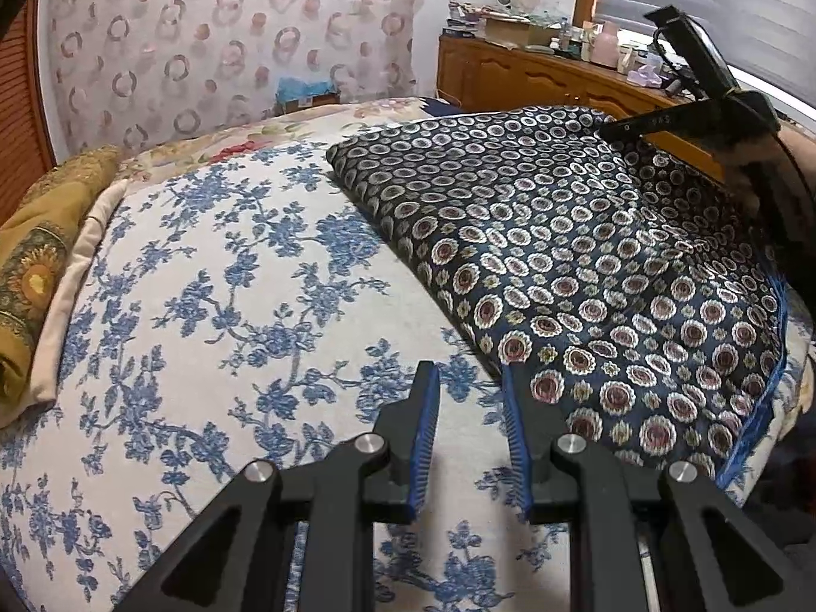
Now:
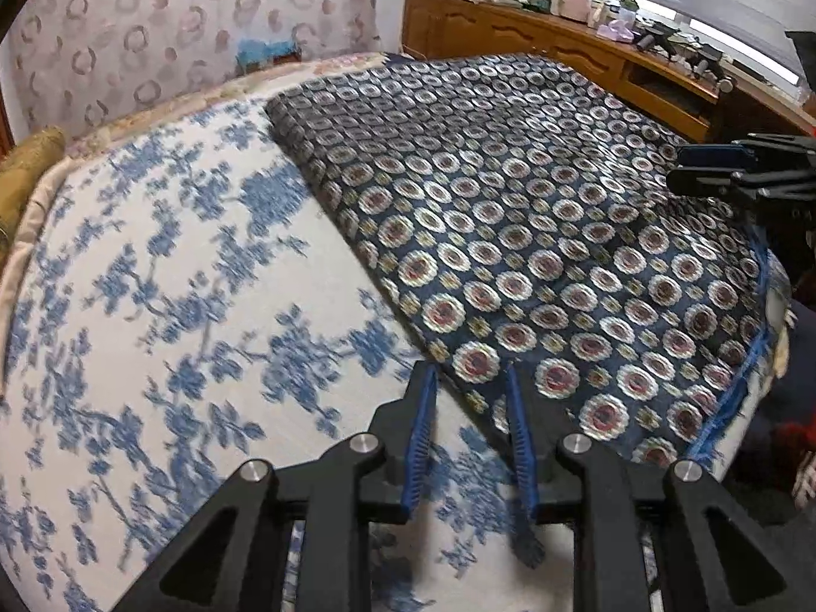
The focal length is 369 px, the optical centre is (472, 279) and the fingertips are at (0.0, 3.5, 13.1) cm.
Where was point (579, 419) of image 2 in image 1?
[640, 436]
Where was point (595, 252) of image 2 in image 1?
[633, 301]
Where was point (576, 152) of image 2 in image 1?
[614, 201]
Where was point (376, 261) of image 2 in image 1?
[453, 307]
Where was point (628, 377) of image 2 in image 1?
[674, 402]
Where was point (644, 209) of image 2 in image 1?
[674, 261]
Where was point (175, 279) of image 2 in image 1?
[258, 309]
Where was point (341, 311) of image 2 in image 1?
[427, 346]
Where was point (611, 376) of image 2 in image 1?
[661, 400]
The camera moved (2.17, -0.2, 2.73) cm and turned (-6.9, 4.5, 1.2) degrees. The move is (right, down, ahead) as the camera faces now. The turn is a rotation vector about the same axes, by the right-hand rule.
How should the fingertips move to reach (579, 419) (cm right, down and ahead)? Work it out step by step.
Match in image 1: (640, 436)
Lens distortion: too large to triangulate
Depth ≈ 13.3 cm
Right of the camera ≈ 4.2 cm
Down from the camera ≈ 5.5 cm
Offset = (right, down, depth) − fingertips = (4.2, 5.5, 13.3) − (0.0, 3.5, 13.1) = (4.2, 2.0, 0.2) cm
Is that point where the fingertips would close? no
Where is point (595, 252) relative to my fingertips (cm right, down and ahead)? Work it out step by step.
Match in image 1: (633, 301)
Lens distortion: too large to triangulate
Depth ≈ 19.1 cm
Right of the camera ≈ 6.6 cm
Down from the camera ≈ -1.4 cm
Offset = (right, down, depth) − fingertips = (6.6, -1.4, 19.1) − (0.0, 3.5, 13.1) = (6.6, -4.9, 6.0) cm
Is that point where the fingertips would close? no
